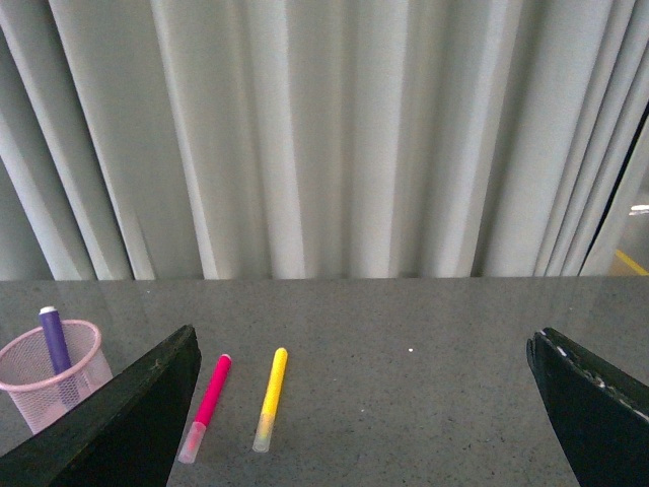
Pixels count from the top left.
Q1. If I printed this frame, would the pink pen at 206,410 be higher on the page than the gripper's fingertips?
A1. Nope.

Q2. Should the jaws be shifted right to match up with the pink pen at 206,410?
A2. Nope.

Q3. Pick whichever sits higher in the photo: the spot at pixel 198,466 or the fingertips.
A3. The fingertips are higher in the photo.

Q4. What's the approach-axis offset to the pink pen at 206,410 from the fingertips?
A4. To be level with the pink pen at 206,410, the gripper must still advance 0.201 metres.

